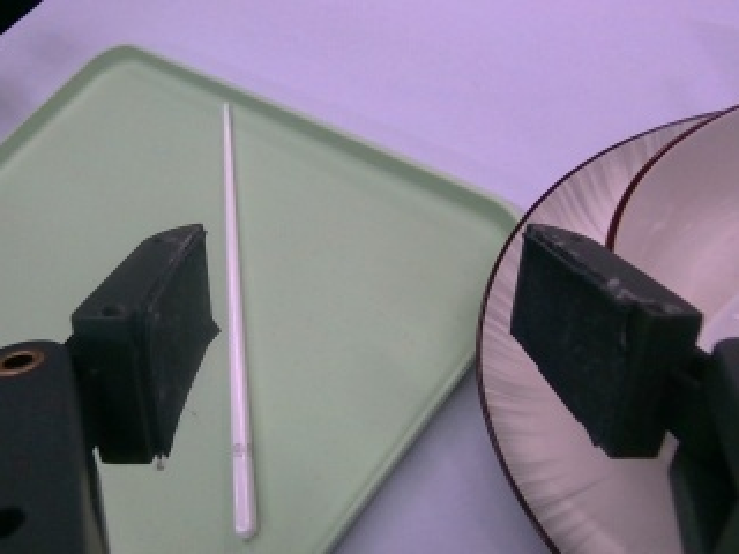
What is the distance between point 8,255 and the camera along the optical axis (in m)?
0.308

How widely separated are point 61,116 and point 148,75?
0.080m

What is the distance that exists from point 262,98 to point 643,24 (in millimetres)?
203

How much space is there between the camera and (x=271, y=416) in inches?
7.92

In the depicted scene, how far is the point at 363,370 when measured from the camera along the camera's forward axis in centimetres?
20.0

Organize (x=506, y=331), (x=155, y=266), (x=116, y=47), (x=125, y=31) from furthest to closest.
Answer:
(x=125, y=31), (x=116, y=47), (x=506, y=331), (x=155, y=266)

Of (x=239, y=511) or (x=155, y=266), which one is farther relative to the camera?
(x=239, y=511)

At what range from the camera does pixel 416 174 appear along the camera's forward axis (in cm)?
23.5

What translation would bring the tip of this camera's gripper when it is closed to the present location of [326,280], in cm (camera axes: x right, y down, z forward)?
(-2.1, -0.5, 11.4)

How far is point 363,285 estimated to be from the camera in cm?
22.0

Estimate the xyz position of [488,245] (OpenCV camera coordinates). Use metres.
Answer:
(0.049, -0.013, 0.212)

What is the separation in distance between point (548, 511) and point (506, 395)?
3.5 cm

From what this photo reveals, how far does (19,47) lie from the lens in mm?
467

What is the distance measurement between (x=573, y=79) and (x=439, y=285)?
0.419 ft

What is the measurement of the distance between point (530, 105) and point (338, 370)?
15.8 cm

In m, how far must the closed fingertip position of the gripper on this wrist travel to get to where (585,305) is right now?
0.044

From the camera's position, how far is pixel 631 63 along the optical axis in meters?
0.245

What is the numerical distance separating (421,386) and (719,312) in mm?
95

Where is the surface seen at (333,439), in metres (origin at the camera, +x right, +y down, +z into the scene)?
(-0.014, 0.062, 0.189)

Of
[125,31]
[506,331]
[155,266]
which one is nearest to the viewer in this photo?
[155,266]

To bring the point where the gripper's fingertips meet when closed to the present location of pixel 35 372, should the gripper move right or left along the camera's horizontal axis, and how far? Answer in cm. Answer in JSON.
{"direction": "left", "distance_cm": 4.7}

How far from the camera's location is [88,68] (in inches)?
14.93

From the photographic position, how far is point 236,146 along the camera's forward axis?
29.2cm

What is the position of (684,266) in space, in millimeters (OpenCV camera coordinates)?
(90, -3, 149)

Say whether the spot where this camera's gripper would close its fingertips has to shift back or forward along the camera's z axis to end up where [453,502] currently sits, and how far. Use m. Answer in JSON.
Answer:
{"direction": "forward", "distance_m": 0.059}

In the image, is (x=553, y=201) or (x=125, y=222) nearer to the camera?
(x=553, y=201)

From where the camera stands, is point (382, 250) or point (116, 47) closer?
point (382, 250)
